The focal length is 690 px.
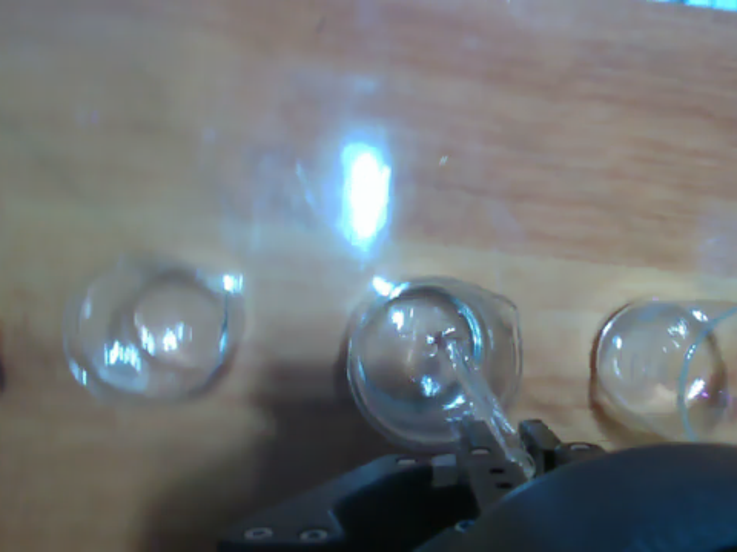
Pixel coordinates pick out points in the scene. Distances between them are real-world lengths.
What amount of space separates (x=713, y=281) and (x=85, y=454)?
39.2cm

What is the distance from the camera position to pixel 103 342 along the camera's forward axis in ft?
1.333

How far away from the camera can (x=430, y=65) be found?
16.46 inches

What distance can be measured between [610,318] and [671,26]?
18.4 centimetres

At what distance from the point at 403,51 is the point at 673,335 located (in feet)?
0.789

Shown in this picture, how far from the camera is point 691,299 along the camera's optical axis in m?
0.428

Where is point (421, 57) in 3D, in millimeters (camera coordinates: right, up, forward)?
(32, 132, 418)

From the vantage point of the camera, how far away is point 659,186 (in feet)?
1.399

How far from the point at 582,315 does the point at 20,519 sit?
35.1 cm

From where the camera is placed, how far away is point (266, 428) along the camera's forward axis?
413 mm

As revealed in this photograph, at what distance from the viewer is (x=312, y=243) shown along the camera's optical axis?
41.3 cm

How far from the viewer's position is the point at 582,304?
42.4 centimetres

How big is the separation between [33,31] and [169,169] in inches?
4.30

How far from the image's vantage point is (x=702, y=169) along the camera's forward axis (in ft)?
1.404

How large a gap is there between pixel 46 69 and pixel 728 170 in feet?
1.353

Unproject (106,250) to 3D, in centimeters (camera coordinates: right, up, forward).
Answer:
(-15.1, 1.5, 40.6)

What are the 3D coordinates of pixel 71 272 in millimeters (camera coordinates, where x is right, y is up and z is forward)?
(-171, 2, 405)

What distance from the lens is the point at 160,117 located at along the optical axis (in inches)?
16.08
